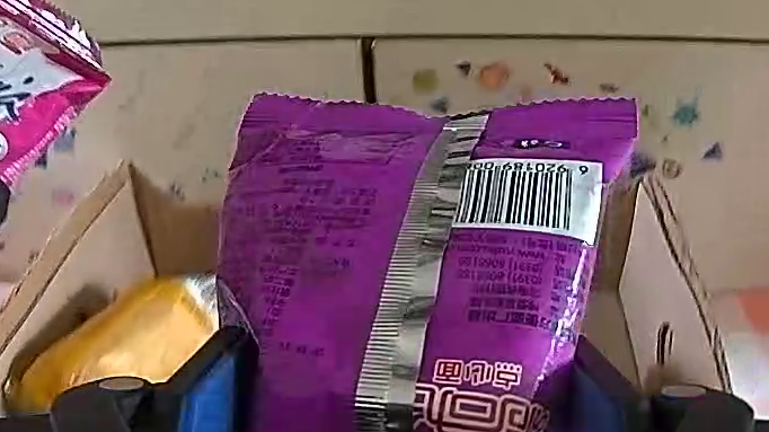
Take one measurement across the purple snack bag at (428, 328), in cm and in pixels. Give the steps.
Real span: about 5.3 cm
Endpoints: (241, 314), (575, 340)
Span in the image = sqrt((575 - 241)^2 + (340 - 314)^2) = 335 px
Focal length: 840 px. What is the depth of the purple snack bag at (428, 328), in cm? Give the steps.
Depth = focal length * real span / span in the image = 840 * 5.3 / 335 = 13.3 cm
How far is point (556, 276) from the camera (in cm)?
12.7
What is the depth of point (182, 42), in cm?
41.8
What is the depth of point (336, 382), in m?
0.12
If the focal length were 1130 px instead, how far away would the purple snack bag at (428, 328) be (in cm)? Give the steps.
Depth = focal length * real span / span in the image = 1130 * 5.3 / 335 = 17.9 cm
